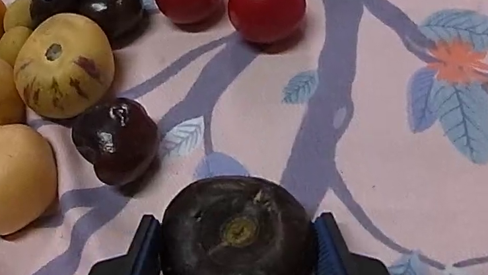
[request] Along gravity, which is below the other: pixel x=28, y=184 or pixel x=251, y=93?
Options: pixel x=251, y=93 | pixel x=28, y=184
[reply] pixel x=251, y=93
